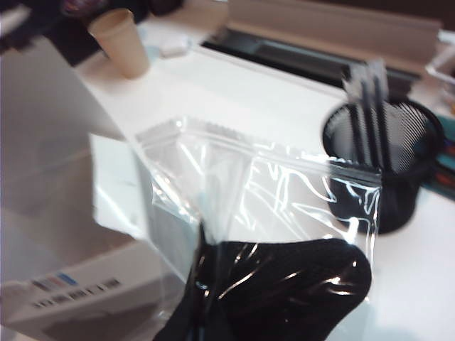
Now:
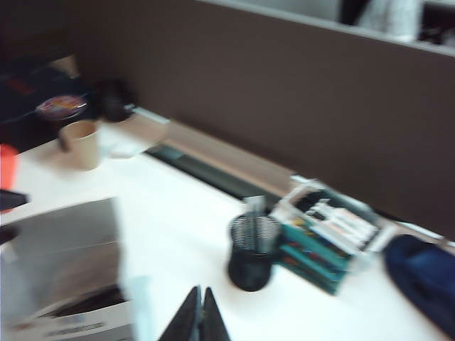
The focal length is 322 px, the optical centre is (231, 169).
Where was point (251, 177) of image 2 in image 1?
[362, 52]
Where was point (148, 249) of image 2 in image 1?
[207, 174]
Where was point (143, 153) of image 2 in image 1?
[202, 46]
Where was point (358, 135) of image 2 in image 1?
out of view
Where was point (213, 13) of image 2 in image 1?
out of view
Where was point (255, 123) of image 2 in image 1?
out of view
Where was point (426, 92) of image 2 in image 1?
out of view
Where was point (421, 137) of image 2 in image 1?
out of view
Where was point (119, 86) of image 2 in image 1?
out of view
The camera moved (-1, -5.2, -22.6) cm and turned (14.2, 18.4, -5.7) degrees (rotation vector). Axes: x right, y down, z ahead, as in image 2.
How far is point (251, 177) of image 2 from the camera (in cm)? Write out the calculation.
In image 1: (362, 52)
Lens distortion: small
Without the rotation = (362, 52) rotated by (-14.2, -18.4, 5.7) degrees = (254, 149)
Shift in y = 149 - 177 = -28 px
Pixels from centre = 149 - 169 = -20 px
Depth = (focal length · move down - pixels from centre · move ahead) / shift = (322 · (-5.2) - (-20) · (-22.6)) / (-28) = (-1674.4 - 452) / (-28) = -2126.4 / (-28) = 75.9 cm
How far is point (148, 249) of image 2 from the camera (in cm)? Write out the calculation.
In image 1: (207, 174)
Lens distortion: small
Without the rotation = (207, 174) rotated by (-14.2, -18.4, 5.7) degrees = (88, 252)
Shift in x = 88 - 148 = -60 px
Pixels from centre = 88 - 231 = -143 px
Depth = (focal length · move right - pixels from centre · move ahead) / shift = (322 · (-1) - (-143) · (-22.6)) / (-60) = (-322 - 3231.8) / (-60) = -3553.8 / (-60) = 59.2 cm
